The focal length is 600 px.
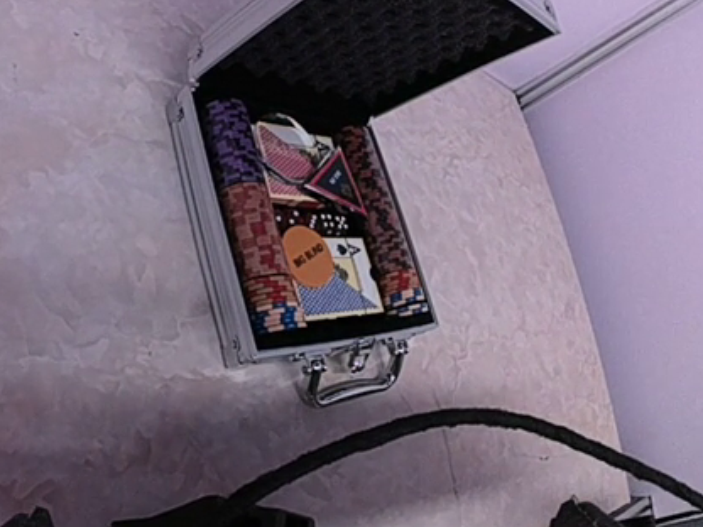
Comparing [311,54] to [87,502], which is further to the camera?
[311,54]

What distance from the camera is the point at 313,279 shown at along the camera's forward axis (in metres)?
0.436

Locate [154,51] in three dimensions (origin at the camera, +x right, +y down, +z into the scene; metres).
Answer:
(-0.158, -0.173, 0.446)

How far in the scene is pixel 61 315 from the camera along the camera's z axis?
1.038ft

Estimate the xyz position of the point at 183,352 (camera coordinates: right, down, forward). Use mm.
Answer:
(-106, 57, 367)

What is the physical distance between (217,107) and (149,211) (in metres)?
0.093

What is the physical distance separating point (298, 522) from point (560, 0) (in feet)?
2.855

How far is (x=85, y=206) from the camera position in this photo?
353 mm

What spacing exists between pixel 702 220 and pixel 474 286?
17.92 inches

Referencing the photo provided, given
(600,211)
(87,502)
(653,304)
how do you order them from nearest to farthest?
1. (87,502)
2. (653,304)
3. (600,211)

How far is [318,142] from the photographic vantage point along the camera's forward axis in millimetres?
497

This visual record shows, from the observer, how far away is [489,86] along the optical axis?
0.947 meters

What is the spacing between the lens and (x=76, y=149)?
14.30 inches

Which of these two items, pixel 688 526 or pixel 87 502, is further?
pixel 87 502

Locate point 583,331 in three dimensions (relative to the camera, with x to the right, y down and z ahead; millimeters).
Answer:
(343, 100, 833)

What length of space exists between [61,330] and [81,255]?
5.1 centimetres

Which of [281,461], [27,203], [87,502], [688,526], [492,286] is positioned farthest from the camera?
[492,286]

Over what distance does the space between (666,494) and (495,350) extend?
1.485 feet

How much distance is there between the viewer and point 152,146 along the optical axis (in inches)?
16.16

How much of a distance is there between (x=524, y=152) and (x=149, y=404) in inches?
30.21

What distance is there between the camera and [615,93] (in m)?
0.959

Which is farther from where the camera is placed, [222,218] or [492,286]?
[492,286]

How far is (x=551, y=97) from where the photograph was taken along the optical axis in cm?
105.4
